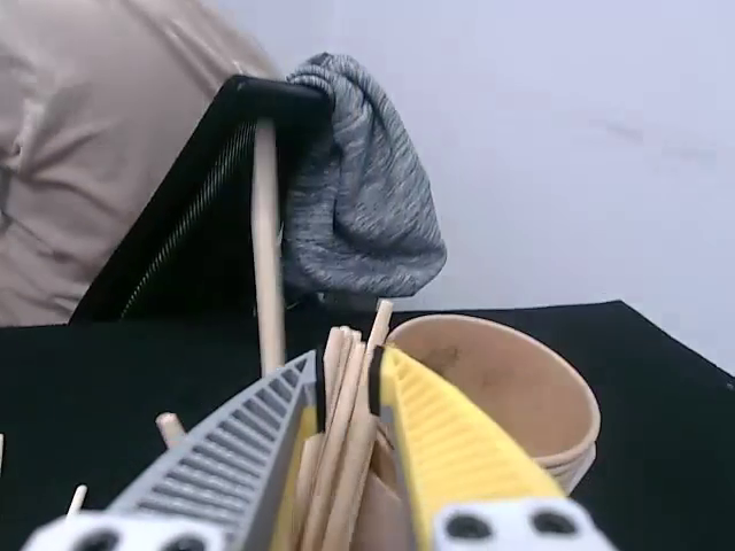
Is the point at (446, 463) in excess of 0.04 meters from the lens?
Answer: yes
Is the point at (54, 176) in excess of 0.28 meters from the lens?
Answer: yes
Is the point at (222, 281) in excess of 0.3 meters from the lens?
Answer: yes
